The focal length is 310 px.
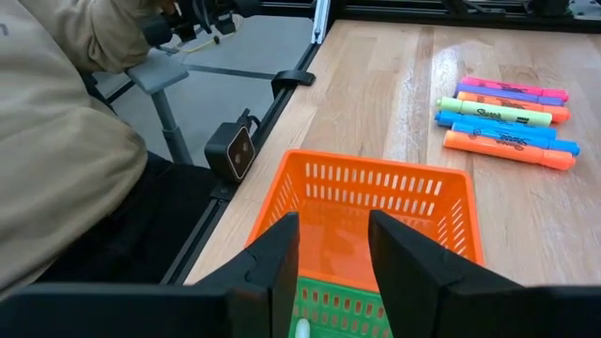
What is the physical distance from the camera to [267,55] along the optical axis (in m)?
2.270

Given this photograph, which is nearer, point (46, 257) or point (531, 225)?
point (531, 225)

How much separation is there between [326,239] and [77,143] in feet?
1.355

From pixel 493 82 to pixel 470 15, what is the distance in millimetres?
215

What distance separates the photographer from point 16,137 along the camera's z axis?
40.3 centimetres

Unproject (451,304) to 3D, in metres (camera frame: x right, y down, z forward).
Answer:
(0.028, 0.025, 0.056)

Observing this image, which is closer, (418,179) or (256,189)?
(418,179)

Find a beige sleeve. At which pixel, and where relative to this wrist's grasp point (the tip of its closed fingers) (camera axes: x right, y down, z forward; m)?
(94, 36), offset (-0.395, -0.268, 0.446)

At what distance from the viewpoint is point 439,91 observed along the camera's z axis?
0.412 metres

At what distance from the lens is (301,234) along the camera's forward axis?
27.6 cm

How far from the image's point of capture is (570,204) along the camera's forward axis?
28.0 centimetres

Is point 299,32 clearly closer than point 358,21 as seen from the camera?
No

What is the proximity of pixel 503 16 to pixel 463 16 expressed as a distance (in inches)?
2.50

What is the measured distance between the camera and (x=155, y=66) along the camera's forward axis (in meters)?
0.636

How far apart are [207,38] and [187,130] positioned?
4.004ft

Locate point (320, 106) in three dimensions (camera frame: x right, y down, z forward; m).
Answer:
(0.025, -0.086, 0.406)

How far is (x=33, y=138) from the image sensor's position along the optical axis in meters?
0.413

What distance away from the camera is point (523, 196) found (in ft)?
0.947
